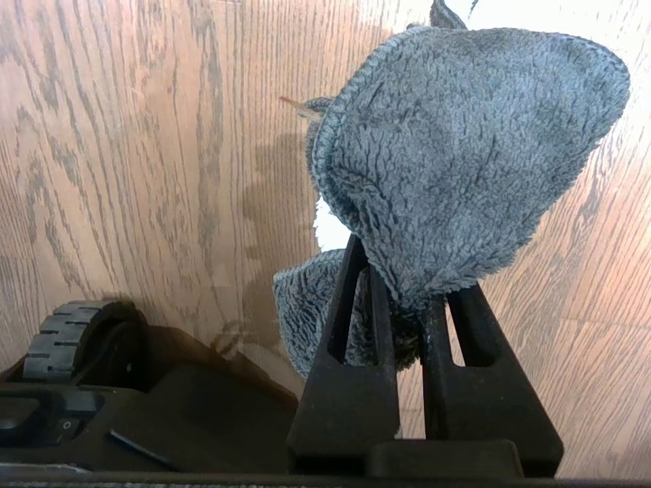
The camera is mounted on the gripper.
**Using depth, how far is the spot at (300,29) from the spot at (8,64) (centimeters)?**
27.9 cm

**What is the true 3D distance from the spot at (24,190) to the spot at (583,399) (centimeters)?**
70.9 cm

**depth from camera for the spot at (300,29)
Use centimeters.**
40.2 cm

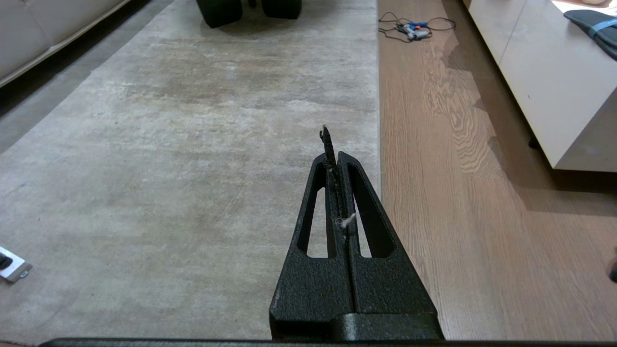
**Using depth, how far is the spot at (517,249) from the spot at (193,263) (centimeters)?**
86.1 cm

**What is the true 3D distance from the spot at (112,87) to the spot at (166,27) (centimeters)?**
65.6 cm

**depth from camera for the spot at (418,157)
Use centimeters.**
106.3 cm

